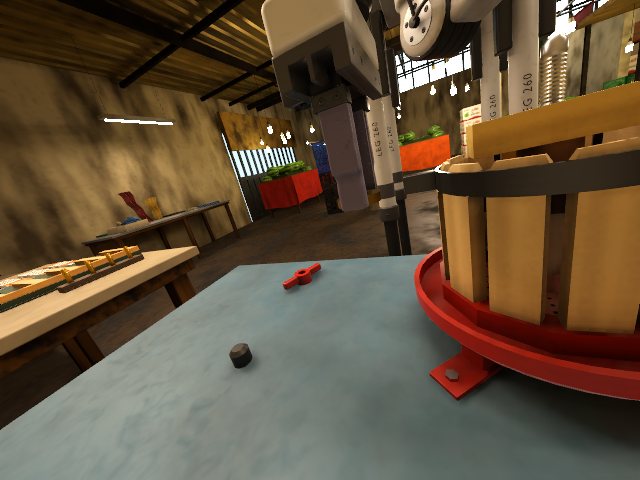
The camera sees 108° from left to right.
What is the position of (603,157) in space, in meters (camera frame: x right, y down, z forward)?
(0.163, -0.047, 0.133)

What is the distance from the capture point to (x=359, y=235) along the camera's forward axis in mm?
3078

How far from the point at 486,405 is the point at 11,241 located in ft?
14.923

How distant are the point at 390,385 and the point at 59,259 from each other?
14.808 ft

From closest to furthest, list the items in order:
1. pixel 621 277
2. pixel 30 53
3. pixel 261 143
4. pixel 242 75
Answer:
1. pixel 621 277
2. pixel 30 53
3. pixel 242 75
4. pixel 261 143

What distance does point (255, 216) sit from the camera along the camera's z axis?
21.169 ft

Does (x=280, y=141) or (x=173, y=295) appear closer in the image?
(x=173, y=295)

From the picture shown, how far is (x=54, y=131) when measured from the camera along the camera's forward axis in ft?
10.282

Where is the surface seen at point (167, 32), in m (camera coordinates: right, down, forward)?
(-1.955, -2.661, 2.973)

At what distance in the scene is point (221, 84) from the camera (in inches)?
195.88

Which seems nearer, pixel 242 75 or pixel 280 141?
pixel 242 75

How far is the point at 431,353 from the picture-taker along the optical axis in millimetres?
259

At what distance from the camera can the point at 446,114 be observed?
31.840 feet

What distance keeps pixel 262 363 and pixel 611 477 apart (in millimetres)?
306

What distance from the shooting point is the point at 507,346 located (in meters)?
0.178

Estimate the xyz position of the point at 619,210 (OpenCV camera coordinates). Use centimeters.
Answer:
(18.0, -1.8, 14.0)

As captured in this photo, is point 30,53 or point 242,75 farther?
point 242,75

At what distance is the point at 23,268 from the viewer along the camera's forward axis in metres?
2.791

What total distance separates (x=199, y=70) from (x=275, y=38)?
18.072 feet

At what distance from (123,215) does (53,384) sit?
282.8 cm

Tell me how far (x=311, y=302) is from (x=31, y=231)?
4331 mm

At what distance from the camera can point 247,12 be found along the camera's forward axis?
311.3cm

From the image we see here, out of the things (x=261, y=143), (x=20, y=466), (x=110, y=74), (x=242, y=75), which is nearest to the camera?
(x=20, y=466)
